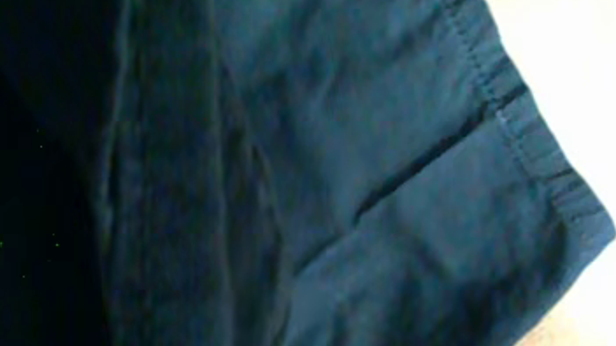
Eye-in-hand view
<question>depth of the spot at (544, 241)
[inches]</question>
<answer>9.4 inches, roughly.</answer>
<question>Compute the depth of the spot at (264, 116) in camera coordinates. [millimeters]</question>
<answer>200 millimeters from the camera.</answer>
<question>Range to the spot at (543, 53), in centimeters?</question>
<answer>Around 22.7 centimeters.</answer>
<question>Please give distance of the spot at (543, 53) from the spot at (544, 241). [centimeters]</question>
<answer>About 7.2 centimeters.</answer>
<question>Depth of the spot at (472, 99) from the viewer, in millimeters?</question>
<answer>The depth is 224 millimeters.</answer>
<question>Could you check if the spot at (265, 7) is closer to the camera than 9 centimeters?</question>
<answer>No.</answer>
